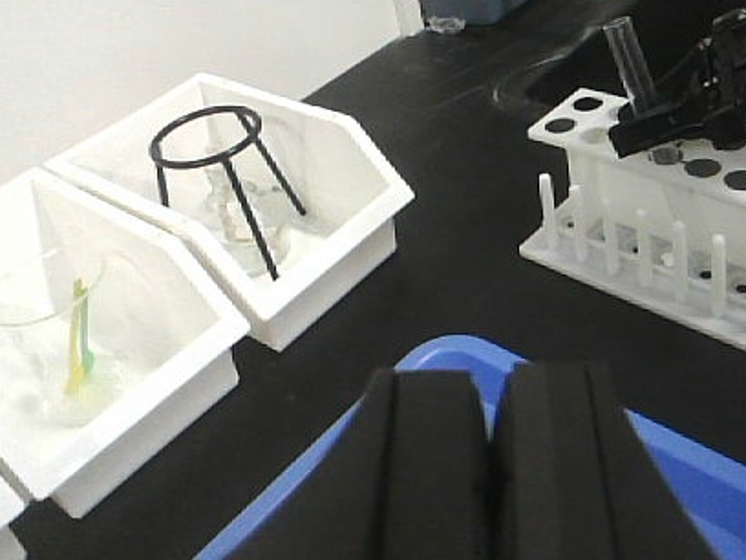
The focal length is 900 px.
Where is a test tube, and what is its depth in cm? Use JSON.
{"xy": [622, 37], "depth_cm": 56.9}
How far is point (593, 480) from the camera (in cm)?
9.7
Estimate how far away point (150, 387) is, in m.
0.548
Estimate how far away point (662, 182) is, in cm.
59.6
